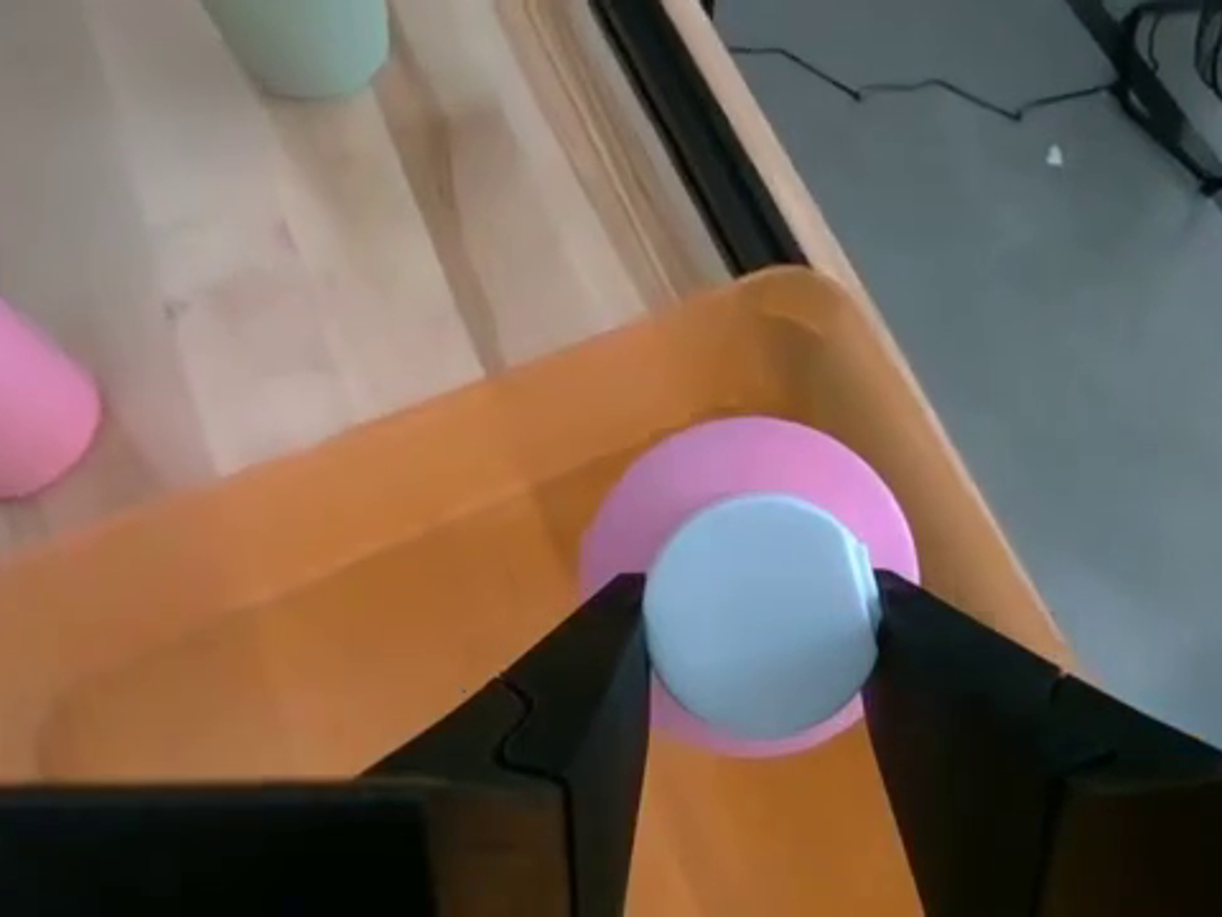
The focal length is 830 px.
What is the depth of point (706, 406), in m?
0.273
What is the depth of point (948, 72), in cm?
152.7
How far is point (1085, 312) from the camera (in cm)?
137.1
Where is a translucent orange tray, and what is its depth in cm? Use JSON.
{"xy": [248, 632], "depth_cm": 23.6}
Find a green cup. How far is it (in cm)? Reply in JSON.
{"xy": [304, 42], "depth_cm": 27.8}
